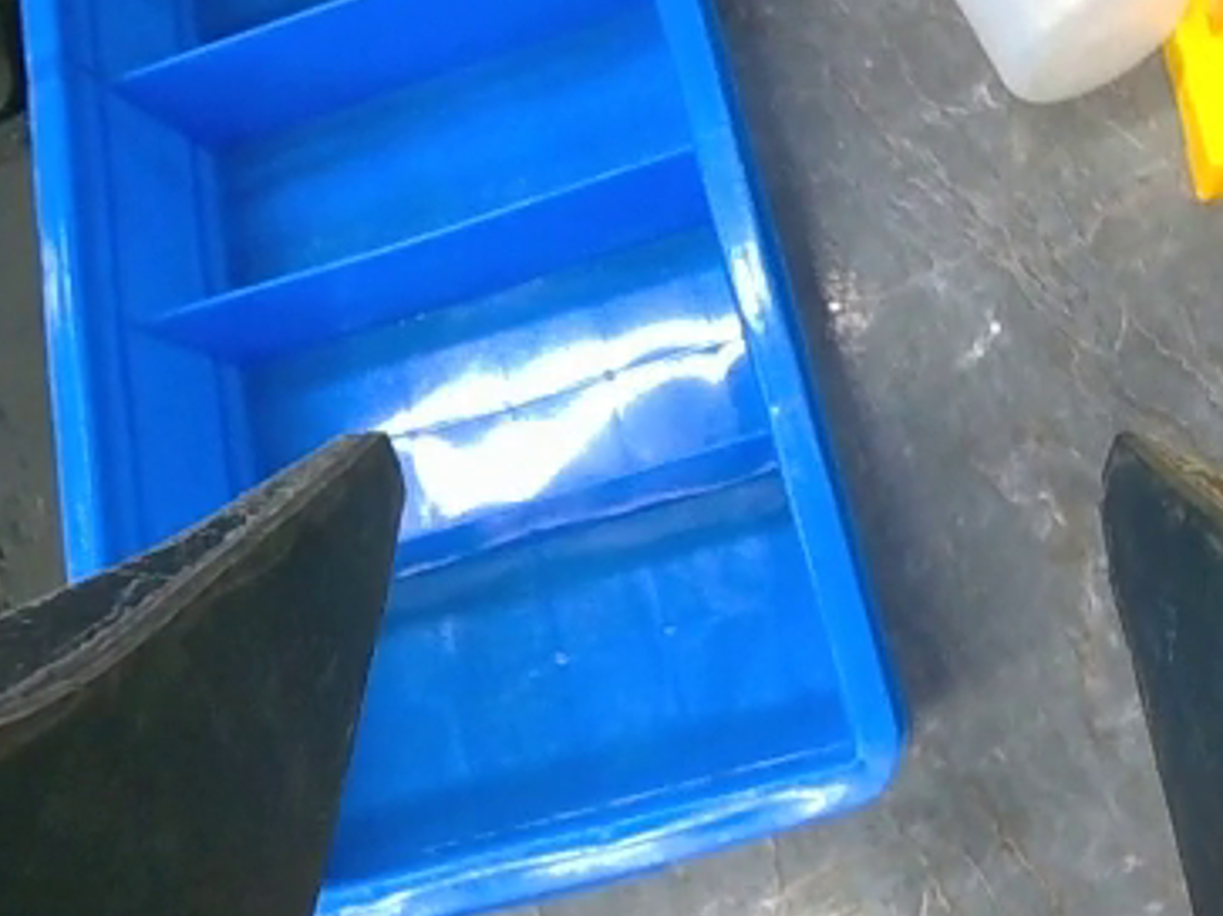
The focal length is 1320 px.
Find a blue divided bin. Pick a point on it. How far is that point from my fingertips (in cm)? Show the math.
Where the fingertips would meet: pixel (748, 473), depth: about 14.9 cm
Blue divided bin: pixel (392, 166), depth: about 44.9 cm
Forward = object depth - fingertip depth = 44.9 - 14.9 = 30.0 cm
Right of the fingertips: about -12.5 cm
Down from the fingertips: about -6.3 cm
Total distance = sqrt(forward^2 + right^2 + down^2) = sqrt(30.0^2 + (-12.5)^2 + (-6.3)^2) = 33.1 cm
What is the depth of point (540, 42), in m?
0.450
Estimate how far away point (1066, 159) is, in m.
0.408
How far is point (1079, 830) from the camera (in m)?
0.357
